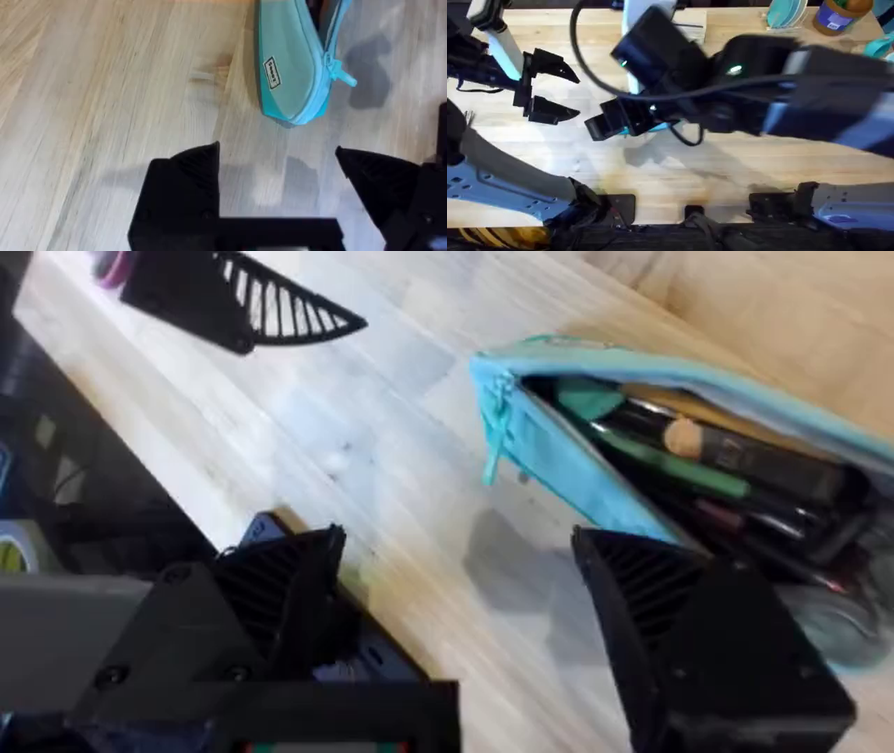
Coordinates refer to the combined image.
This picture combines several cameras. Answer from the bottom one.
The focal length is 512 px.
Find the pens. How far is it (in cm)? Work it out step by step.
Pixel: (699, 446)
Endpoints: (749, 480), (759, 441)
Size in the image = √((759 - 749)² + (480 - 441)²) = 40 px
Actual size ≈ 2.0 cm
Depth = focal length × actual size / size in the image = 512 × 2.0 / 40 = 25.6 cm
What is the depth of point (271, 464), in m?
0.43
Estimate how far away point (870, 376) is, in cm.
26.1
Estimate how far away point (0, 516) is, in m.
0.53
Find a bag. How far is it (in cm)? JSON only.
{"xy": [671, 460], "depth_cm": 27.4}
